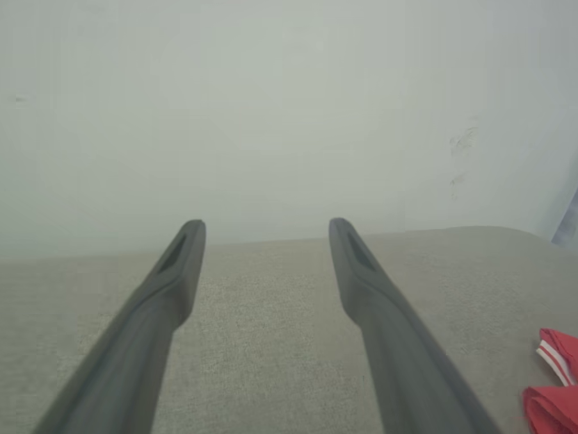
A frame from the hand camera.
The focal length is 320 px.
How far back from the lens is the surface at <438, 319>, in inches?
Around 12.5 in
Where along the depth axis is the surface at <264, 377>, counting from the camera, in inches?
Around 9.5 in
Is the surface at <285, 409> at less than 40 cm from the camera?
Yes
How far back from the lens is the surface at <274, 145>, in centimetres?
Around 56.8 cm
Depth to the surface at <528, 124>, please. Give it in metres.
Around 0.756 m
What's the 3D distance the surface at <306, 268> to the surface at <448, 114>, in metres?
Around 0.510 m
